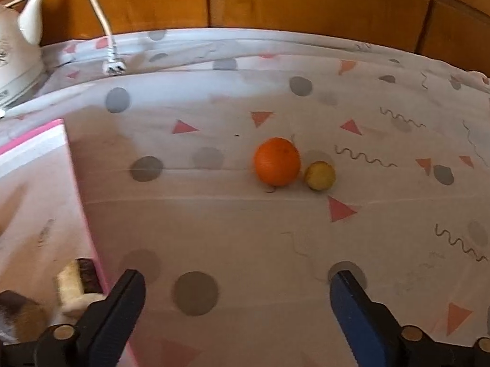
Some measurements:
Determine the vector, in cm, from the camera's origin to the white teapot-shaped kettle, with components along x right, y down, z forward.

(-32.2, -18.9, 29.0)

